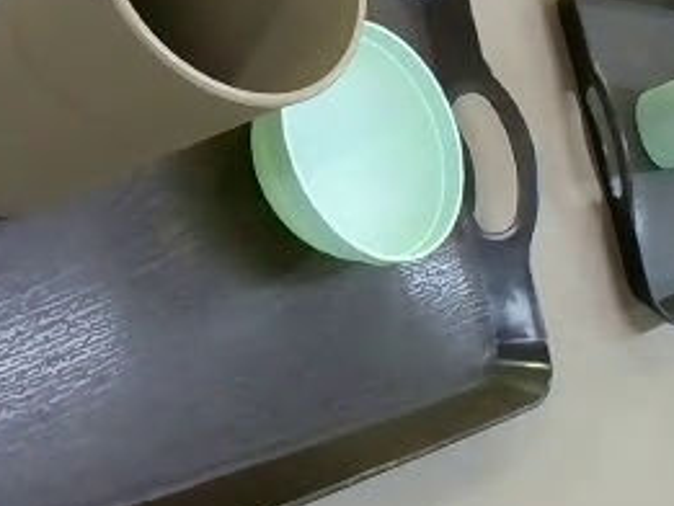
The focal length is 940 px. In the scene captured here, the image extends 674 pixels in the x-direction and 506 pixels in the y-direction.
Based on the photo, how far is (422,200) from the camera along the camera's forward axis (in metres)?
0.439

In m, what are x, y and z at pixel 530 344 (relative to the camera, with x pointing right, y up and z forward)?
(0.110, -0.052, 0.525)

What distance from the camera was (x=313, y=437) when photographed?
426mm

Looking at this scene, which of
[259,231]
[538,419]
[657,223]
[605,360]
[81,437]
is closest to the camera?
[81,437]

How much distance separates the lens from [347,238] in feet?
1.259

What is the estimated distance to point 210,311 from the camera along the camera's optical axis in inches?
15.83

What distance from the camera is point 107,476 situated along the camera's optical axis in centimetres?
35.2

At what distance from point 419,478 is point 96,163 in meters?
0.271

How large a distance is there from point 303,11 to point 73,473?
0.627 ft

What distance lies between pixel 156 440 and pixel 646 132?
1.595 feet

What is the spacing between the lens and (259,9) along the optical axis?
0.937 ft

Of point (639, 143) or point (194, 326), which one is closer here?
point (194, 326)

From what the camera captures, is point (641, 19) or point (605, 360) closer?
point (605, 360)

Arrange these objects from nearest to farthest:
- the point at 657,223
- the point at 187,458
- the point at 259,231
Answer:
the point at 187,458, the point at 259,231, the point at 657,223

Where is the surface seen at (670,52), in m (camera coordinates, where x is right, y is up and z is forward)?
(0.292, 0.181, 0.786)

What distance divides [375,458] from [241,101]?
24.1 cm

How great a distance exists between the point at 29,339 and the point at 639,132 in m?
0.521

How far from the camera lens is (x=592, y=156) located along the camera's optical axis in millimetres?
657

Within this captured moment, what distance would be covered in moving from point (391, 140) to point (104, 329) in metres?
0.162

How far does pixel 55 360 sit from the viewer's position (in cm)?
34.7

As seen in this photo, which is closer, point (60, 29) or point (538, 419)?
point (60, 29)

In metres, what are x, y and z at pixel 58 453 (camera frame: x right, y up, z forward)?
(-0.107, -0.073, 0.339)

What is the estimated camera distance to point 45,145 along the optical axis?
26.8 cm
